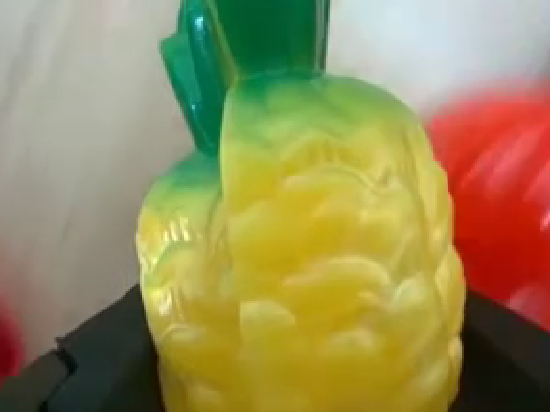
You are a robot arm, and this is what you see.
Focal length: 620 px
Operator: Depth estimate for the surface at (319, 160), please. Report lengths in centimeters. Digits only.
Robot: 9.1
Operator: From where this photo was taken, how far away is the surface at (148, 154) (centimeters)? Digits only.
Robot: 17.6
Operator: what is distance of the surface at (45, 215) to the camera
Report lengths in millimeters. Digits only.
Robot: 177
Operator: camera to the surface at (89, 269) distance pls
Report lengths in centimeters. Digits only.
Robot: 18.0
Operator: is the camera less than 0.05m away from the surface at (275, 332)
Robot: no
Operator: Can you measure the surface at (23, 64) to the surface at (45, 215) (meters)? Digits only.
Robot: 0.044
